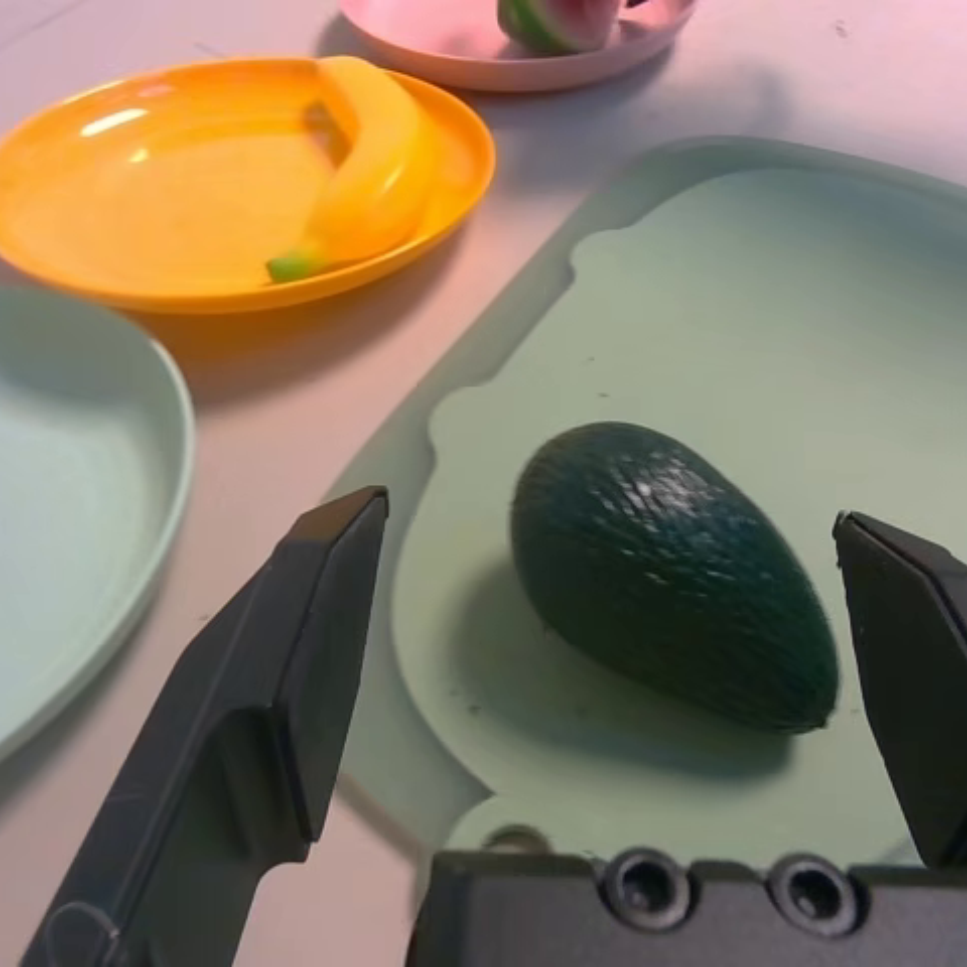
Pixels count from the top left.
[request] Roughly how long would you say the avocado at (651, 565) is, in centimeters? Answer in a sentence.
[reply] The estimate for the length of the avocado at (651, 565) is 8.3 centimeters.
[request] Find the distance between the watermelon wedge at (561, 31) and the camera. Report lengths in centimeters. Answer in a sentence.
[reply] The watermelon wedge at (561, 31) sits 38.6 centimeters from the camera.
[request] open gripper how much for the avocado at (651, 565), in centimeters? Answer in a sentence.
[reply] For the avocado at (651, 565), the width is 4.8 centimeters.
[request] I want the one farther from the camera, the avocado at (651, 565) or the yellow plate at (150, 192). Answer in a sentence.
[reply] Checking the avocado at (651, 565) against the yellow plate at (150, 192), the farther from the camera turns out to be the yellow plate.
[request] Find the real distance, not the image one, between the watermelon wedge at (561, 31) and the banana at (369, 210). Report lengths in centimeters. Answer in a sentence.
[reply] A straight line from the watermelon wedge at (561, 31) to the banana at (369, 210) would be 16.6 centimeters long.
